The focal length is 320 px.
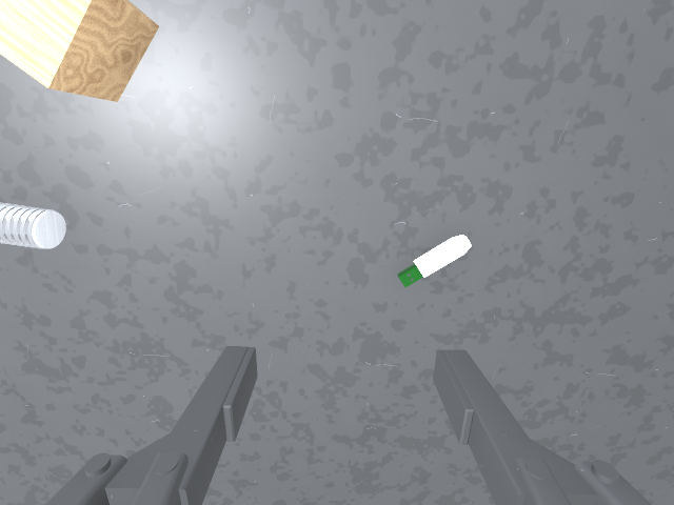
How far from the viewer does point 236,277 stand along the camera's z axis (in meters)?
0.188

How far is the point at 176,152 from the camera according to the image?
0.165 metres

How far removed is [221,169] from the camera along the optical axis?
0.552 feet

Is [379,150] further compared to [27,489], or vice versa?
[27,489]

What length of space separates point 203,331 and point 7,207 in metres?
0.112

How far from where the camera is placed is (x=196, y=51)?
151 millimetres

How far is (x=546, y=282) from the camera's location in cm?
19.5

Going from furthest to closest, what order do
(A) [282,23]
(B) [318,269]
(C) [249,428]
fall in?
(C) [249,428]
(B) [318,269]
(A) [282,23]

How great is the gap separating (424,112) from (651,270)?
0.172 m

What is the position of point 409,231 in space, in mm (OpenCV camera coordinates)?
(41, -12, 182)

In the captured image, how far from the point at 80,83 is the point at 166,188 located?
0.055m

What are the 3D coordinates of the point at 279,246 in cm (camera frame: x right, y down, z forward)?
(-3.3, -0.3, 18.3)

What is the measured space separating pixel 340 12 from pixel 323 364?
7.69 inches

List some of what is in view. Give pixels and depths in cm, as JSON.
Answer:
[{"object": "plug", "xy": [435, 259], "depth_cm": 17.7}, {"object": "block", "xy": [76, 43], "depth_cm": 11.5}]

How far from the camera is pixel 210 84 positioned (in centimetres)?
15.5

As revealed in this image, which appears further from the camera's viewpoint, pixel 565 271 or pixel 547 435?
pixel 547 435

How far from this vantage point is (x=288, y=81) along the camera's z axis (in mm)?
156

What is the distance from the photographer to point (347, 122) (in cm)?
16.3
